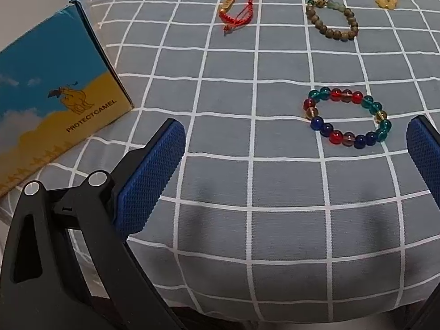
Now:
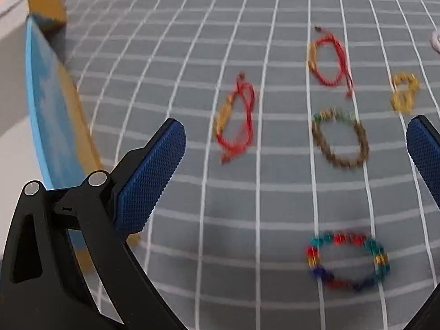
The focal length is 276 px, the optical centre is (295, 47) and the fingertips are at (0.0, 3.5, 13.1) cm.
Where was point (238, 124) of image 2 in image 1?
[241, 7]
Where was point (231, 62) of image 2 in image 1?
out of view
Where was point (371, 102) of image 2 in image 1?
[358, 0]
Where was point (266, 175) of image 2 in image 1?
[264, 43]
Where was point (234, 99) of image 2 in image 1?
out of view
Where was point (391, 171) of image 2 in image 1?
[380, 49]
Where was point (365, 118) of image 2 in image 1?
[353, 8]
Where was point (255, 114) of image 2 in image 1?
[256, 2]
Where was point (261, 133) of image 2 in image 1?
[260, 14]
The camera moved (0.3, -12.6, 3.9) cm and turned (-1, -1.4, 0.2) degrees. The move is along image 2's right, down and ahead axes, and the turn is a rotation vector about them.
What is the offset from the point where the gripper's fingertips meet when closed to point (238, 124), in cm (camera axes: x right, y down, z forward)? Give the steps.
In image 1: (241, 7)
Lens distortion: small
With the camera's turn undone = (241, 7) rotated by (1, 1.4, -0.2) degrees = (248, 2)
Parallax in y = 2 − 124 = -122 px
Pixels from centre = 2 − 47 = -45 px
Depth = (focal length × move down − pixels from centre × move ahead) ÷ parallax = (276 × (-12.6) − (-45) × 3.9) ÷ (-122) = (-3477.6 − (-175.5)) ÷ (-122) = -3302.1 ÷ (-122) = 27.1 cm
Right of the camera ≈ -5.8 cm
Down from the camera ≈ 7.9 cm
From the fingertips = (right, down, depth) − fingertips = (-5.8, 7.9, 27.1) − (0.0, 3.5, 13.1) = (-5.8, 4.4, 14.0) cm
Is that point where the fingertips would close? no
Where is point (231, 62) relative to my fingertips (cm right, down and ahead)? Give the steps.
In image 1: out of view, so can't triangulate
Estimated depth ≈ 32.6 cm
Right of the camera ≈ -7.8 cm
Down from the camera ≈ 1.8 cm
From the fingertips = (right, down, depth) − fingertips = (-7.8, 1.8, 32.6) − (0.0, 3.5, 13.1) = (-7.8, -1.7, 19.5) cm
Is that point where the fingertips would close? no
